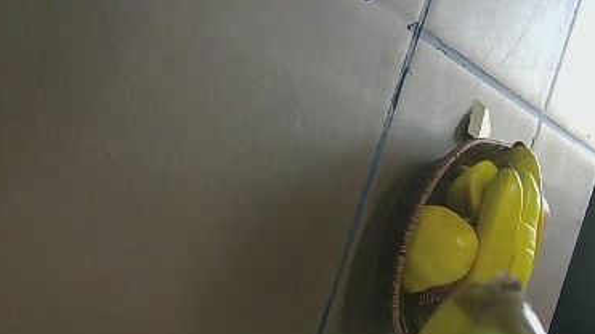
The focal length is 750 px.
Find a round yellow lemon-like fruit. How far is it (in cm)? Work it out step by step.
Location: (441, 244)
Edges: (437, 284), (447, 209)
Apparent span = sqrt((447 - 437)**2 + (284 - 209)**2) = 76 px
Physical span ~ 6.9 cm
Distance from the camera = focal length * physical span / apparent span = 750 * 6.9 / 76 = 68.1 cm
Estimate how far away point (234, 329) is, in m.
0.551
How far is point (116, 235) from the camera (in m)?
0.431
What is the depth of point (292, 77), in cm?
53.2
